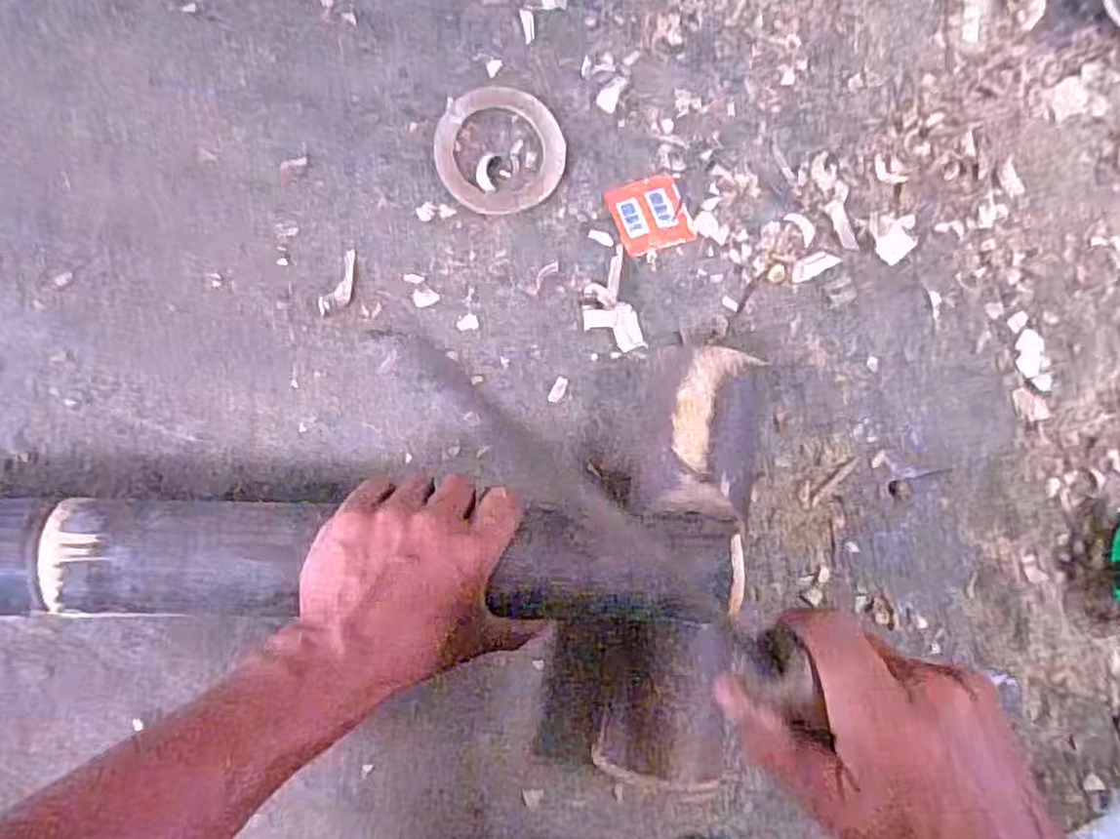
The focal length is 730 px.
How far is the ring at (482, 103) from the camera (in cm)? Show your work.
Endpoints: (433, 151), (567, 151)
Physical size ≈ 9.7 cm
Size in pixels = 567 − 433 = 134 px
Depth = focal length × physical size ÷ size in pixels = 730 × 9.7 ÷ 134 = 52.8 cm
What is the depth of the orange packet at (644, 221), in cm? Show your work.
Endpoints: (616, 228), (684, 204)
Physical size ≈ 5.4 cm
Size in pixels = √((684 − 616)² + (228 − 204)²) = 72 px
Depth = focal length × physical size ÷ size in pixels = 730 × 5.4 ÷ 72 = 54.8 cm
